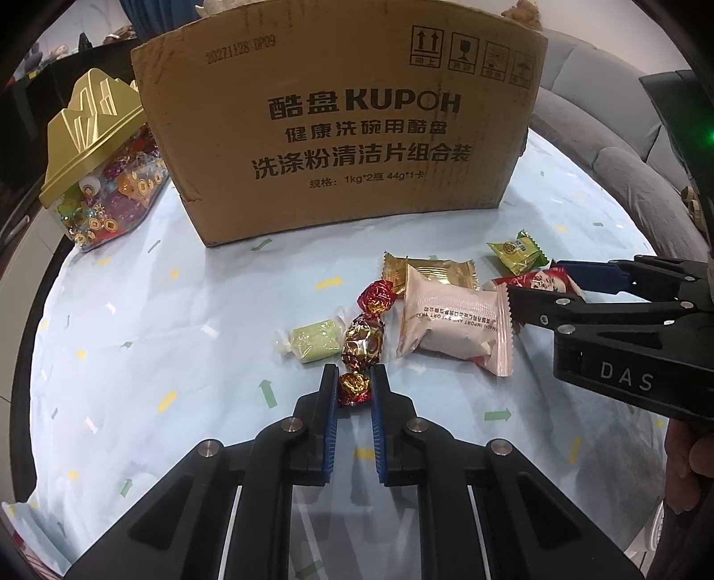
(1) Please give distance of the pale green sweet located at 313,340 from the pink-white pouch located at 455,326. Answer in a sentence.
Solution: From the pale green sweet located at 313,340 to the pink-white pouch located at 455,326 it is 6.8 cm.
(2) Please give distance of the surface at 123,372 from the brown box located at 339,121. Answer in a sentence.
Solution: From the surface at 123,372 to the brown box located at 339,121 it is 19.8 cm.
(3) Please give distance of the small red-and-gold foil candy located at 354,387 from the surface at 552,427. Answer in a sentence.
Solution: From the small red-and-gold foil candy located at 354,387 to the surface at 552,427 it is 10.9 cm.
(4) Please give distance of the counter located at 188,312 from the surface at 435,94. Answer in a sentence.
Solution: From the counter located at 188,312 to the surface at 435,94 it is 19.3 cm.
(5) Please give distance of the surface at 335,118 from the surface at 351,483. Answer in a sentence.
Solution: From the surface at 335,118 to the surface at 351,483 it is 17.6 cm.
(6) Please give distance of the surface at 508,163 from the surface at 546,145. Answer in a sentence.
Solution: From the surface at 508,163 to the surface at 546,145 it is 28.2 cm.
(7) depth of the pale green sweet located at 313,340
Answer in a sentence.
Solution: By my estimate, the pale green sweet located at 313,340 is 13.3 cm from the camera.
